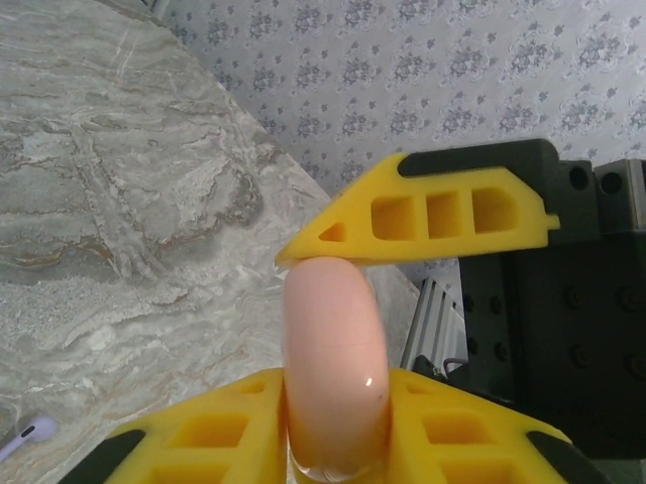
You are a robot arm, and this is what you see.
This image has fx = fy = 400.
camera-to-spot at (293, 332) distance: 3.0 in
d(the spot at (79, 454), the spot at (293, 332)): 11.1 in
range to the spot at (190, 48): 29.0 in
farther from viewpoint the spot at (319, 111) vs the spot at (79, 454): the spot at (319, 111)
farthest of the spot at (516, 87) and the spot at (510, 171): the spot at (516, 87)
